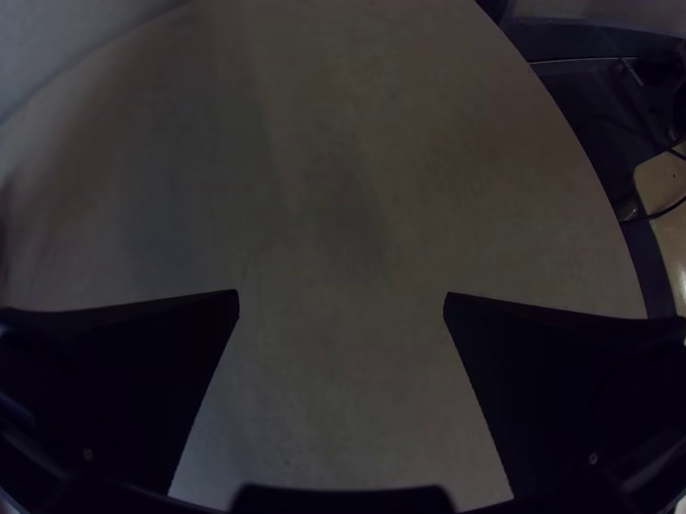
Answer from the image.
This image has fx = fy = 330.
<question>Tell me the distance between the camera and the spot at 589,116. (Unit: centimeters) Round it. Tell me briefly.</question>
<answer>Close to 114 centimeters.</answer>
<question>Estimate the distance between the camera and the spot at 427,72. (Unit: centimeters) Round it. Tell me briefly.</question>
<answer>About 23 centimeters.</answer>
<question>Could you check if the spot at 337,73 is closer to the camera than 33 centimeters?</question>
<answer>yep</answer>
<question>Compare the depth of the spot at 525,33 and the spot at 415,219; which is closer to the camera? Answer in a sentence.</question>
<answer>The closer one is the spot at 415,219.</answer>
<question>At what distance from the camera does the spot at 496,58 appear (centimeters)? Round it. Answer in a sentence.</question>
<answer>The depth is 23 centimeters.</answer>
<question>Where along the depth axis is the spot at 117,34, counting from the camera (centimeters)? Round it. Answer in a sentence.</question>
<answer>I'd estimate 27 centimeters.</answer>
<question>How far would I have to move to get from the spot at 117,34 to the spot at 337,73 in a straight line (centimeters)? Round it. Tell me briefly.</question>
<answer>Around 33 centimeters.</answer>
